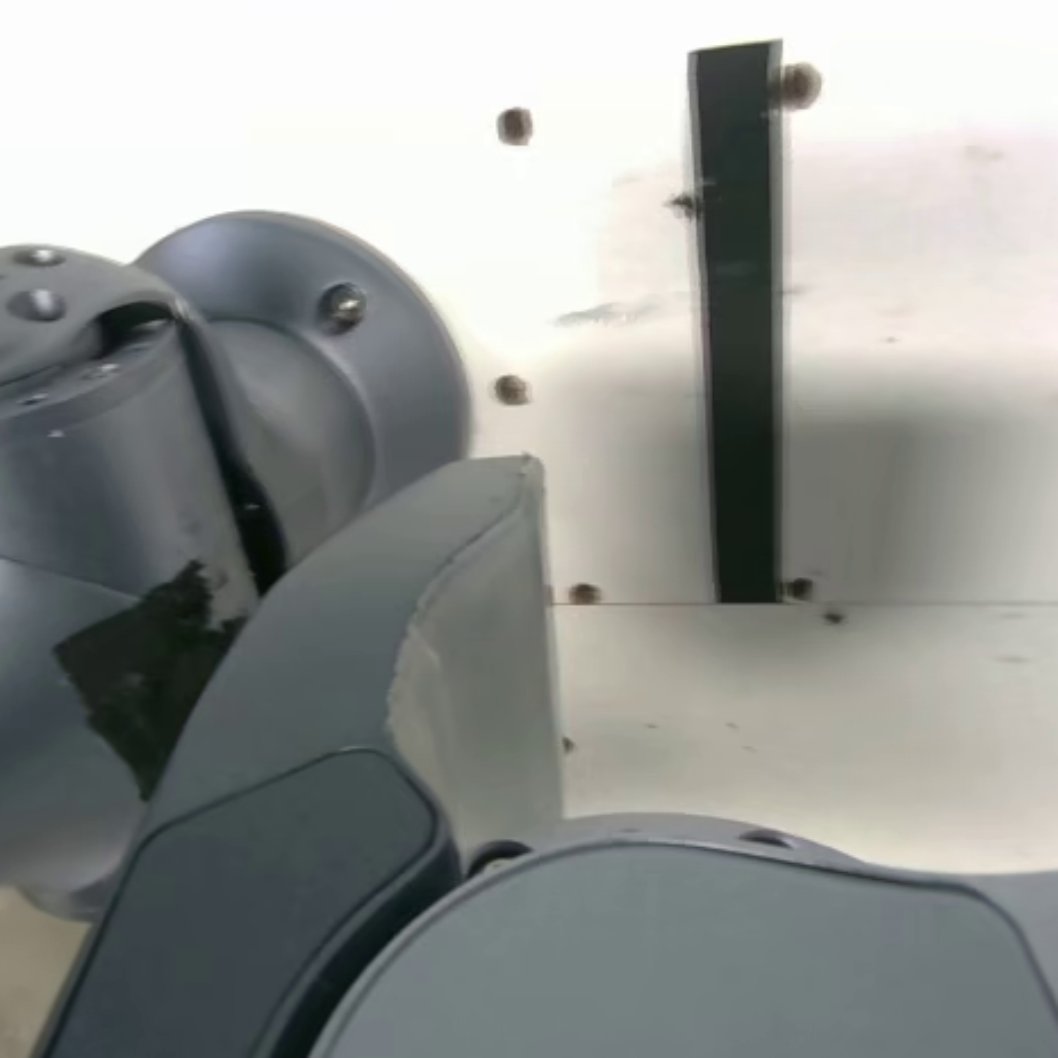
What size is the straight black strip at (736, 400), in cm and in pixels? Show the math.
Physical size ~ 14.8 cm
Edges: (736, 46), (736, 601)
Apparent size = 601 - 46 = 555 px
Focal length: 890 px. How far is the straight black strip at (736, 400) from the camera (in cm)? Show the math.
Distance = focal length * physical size / apparent size = 890 * 14.8 / 555 = 23.7 cm
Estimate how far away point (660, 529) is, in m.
0.261
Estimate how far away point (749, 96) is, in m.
0.197
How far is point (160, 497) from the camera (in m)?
0.152
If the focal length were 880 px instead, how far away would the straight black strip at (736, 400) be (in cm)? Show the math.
Distance = focal length * physical size / apparent size = 880 * 14.8 / 555 = 23.5 cm
